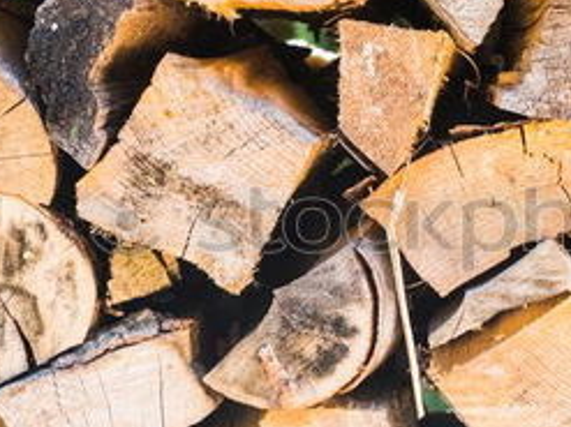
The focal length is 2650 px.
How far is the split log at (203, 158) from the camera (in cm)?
131.3
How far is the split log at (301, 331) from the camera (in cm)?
132.1
